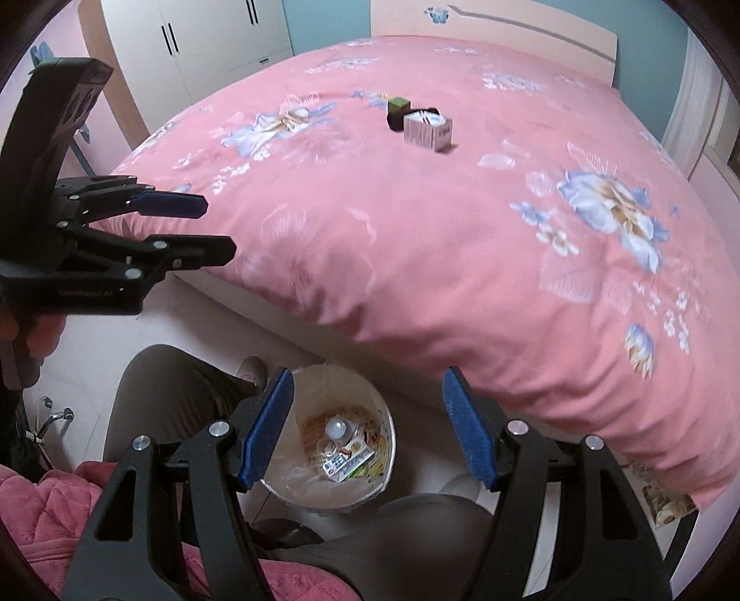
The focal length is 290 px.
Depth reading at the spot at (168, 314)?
0.899 metres
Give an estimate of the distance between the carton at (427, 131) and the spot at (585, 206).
0.232 metres
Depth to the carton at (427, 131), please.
0.327 metres
